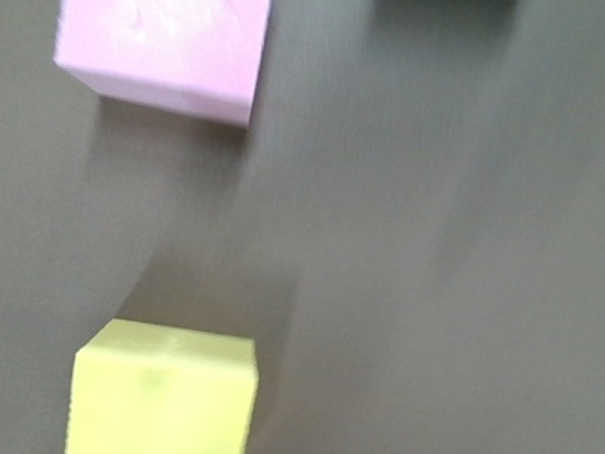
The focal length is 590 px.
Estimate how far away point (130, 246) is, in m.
0.250
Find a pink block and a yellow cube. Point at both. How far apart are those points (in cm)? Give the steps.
Pink block: pixel (162, 20), depth ≈ 18.0 cm
Yellow cube: pixel (162, 395), depth ≈ 20.2 cm
Offset across the image ≈ 11.9 cm
Depth offset = 20.2 - 18.0 = 2.2 cm
Total distance = √(offset across the image² + depth offset²) = √(11.9² + 2.2²) = 12.1 cm
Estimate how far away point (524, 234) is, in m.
0.252
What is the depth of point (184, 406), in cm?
20.3
